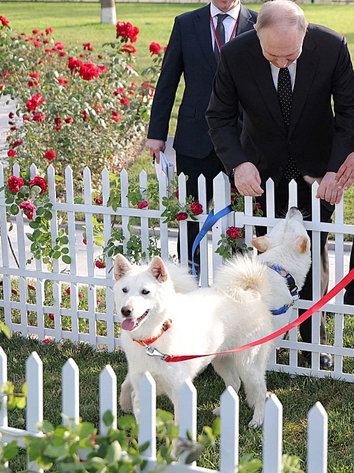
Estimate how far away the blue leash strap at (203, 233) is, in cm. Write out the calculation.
Edges: (230, 204), (191, 273)
True size: about 39.4 cm
Size in the image = sqrt((230 - 191)^2 + (273 - 204)^2) = 79 px
Focal length: about 830 px
Distance = focal length * true size / size in the image = 830 * 39.4 / 79 = 413.9 cm
